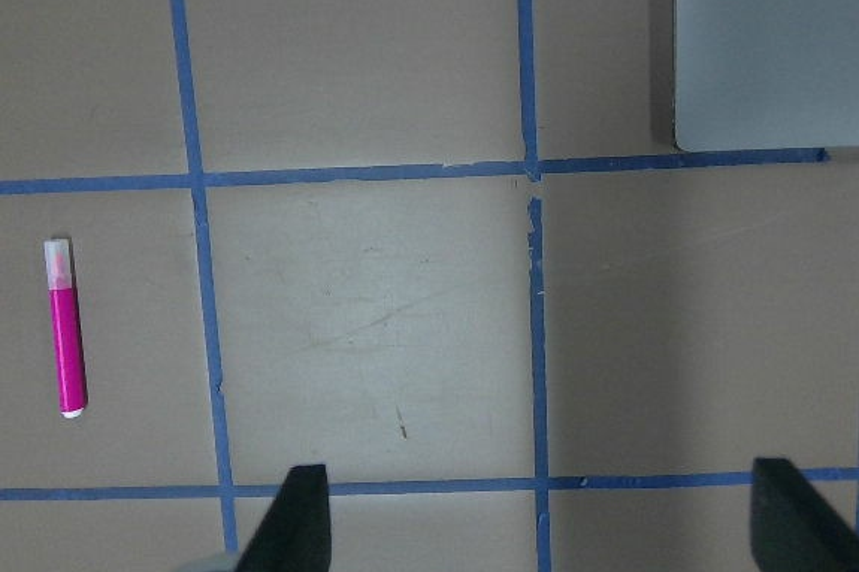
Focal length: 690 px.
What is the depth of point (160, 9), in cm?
46.9
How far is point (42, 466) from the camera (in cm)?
52.3
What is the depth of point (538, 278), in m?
0.491
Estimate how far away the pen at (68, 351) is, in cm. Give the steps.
True span ≈ 13.5 cm
Opposite edges: (57, 237), (75, 417)
Span in pixels = √((75 − 57)² + (417 − 237)²) = 181 px
Distance from the camera = focal length × true span ÷ span in pixels = 690 × 13.5 ÷ 181 = 51.5 cm
